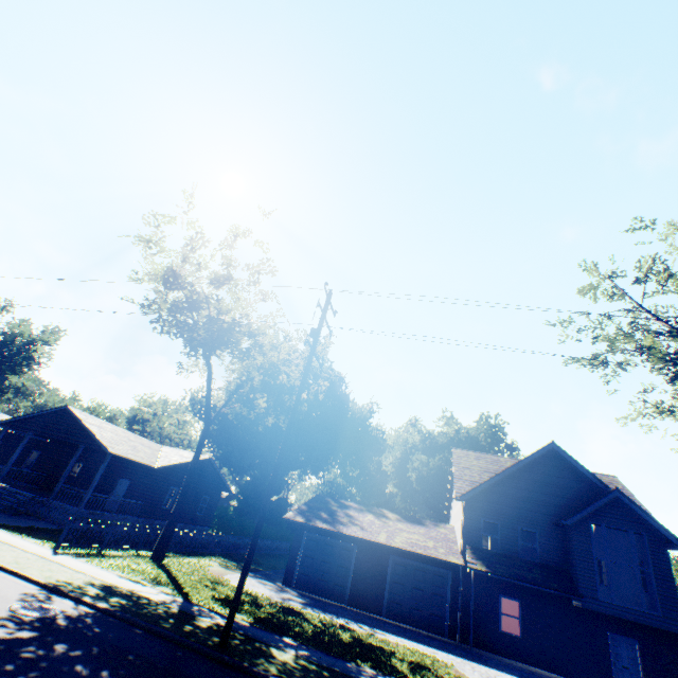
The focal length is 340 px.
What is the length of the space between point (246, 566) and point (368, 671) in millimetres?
4833

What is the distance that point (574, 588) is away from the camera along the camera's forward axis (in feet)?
56.1

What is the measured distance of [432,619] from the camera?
18328 millimetres

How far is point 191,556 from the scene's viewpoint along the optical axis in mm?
21641

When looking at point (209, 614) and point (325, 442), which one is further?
point (325, 442)

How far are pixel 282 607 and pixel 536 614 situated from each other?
13.2 metres

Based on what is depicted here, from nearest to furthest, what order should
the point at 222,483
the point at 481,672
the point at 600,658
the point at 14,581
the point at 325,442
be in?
the point at 14,581, the point at 481,672, the point at 600,658, the point at 222,483, the point at 325,442

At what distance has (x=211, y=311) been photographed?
22375 mm

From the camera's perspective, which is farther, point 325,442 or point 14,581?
point 325,442

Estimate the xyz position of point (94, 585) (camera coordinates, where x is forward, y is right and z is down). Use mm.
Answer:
(11133, -8019, 8089)

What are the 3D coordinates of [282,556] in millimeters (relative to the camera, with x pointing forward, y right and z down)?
(35844, -5993, 23018)

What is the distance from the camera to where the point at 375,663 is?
11.0 m

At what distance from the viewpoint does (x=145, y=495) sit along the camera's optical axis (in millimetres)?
25156

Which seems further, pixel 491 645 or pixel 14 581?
pixel 491 645

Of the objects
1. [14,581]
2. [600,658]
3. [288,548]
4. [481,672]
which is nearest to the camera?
[14,581]

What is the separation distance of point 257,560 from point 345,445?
2626 cm

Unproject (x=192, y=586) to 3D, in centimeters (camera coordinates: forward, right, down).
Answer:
(1416, -613, 1034)

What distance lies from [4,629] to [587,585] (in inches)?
893

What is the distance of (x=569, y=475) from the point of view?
810 inches

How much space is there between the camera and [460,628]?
1788 cm

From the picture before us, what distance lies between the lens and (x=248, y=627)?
11039 millimetres

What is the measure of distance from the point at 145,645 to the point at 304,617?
26.6 ft

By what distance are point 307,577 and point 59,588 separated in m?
14.1
